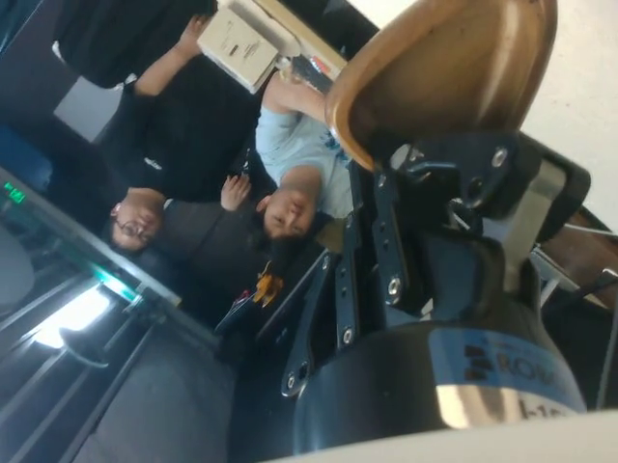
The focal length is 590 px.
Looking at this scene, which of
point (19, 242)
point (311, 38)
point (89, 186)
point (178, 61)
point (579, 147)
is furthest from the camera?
point (89, 186)

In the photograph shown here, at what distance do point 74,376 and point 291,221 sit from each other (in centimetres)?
183.7

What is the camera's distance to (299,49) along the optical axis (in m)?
1.270

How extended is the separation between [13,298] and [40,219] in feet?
3.158

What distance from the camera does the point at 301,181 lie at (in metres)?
1.860

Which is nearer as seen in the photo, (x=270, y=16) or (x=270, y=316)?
(x=270, y=16)

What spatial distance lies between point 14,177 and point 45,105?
581 millimetres

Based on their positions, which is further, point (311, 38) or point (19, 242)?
point (19, 242)

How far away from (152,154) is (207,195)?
0.829 feet

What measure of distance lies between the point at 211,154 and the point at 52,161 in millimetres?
2718

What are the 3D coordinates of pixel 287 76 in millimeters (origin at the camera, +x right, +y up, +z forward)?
(-62, 423, 1505)

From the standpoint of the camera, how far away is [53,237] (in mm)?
4040

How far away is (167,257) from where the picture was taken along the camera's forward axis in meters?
4.364

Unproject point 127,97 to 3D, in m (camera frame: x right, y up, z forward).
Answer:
(-0.620, 0.487, 1.997)

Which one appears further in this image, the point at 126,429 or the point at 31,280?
the point at 31,280

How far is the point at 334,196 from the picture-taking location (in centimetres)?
196.3

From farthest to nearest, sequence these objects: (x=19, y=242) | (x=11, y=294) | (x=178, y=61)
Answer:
(x=19, y=242), (x=11, y=294), (x=178, y=61)

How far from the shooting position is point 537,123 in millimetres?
558

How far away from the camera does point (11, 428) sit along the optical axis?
7.936 ft

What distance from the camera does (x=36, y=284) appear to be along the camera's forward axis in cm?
354.6

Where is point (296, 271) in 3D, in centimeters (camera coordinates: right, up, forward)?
(-10.9, -22.1, 434.7)

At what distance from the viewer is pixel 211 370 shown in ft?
13.239

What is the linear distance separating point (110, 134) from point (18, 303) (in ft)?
5.416
